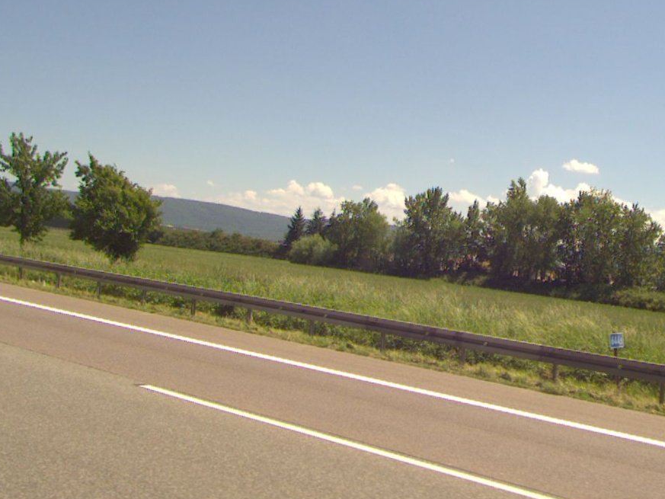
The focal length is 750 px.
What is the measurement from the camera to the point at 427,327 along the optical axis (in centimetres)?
1786

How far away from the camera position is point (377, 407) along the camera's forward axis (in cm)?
920

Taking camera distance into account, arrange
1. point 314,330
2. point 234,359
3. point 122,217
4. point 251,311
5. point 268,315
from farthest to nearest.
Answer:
point 122,217
point 268,315
point 251,311
point 314,330
point 234,359

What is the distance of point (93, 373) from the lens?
9.35m

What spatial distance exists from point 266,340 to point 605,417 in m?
7.87

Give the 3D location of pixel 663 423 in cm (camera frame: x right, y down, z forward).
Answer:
(495, 250, 1062)

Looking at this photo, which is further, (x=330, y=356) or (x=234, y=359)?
(x=330, y=356)

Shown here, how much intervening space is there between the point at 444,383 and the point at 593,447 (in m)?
4.41

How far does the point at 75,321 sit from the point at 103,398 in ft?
25.8

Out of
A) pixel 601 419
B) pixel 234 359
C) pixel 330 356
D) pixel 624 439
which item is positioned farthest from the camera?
pixel 330 356

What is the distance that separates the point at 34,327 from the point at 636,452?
32.7 ft

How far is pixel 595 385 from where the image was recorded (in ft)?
47.0

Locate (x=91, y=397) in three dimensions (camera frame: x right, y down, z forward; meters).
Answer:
(-2.37, 1.44, 7.88)

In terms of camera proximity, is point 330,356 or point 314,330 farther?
point 314,330

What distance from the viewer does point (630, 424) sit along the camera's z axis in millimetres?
10054

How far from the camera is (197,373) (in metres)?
10.3

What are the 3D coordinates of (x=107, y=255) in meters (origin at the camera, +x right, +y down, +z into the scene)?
(-8.92, 0.30, 31.83)

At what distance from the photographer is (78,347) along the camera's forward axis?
11.6m

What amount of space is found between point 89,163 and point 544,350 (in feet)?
76.8

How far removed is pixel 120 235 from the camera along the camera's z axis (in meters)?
31.2

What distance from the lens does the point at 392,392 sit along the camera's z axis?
10646 mm

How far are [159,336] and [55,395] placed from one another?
22.4 ft

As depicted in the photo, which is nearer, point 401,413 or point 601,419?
point 401,413
